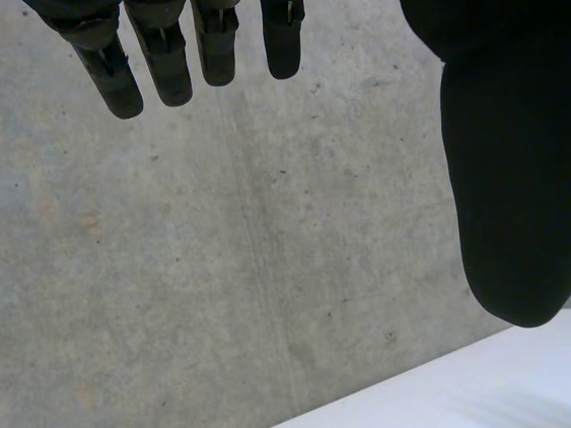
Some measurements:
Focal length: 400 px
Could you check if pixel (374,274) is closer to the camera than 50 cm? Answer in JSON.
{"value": false}
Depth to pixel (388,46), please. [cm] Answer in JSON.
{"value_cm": 80.5}
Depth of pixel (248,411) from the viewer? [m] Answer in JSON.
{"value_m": 0.658}
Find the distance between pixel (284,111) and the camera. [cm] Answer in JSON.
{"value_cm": 72.6}
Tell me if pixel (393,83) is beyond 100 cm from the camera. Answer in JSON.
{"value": false}
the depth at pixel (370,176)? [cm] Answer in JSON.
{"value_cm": 76.5}
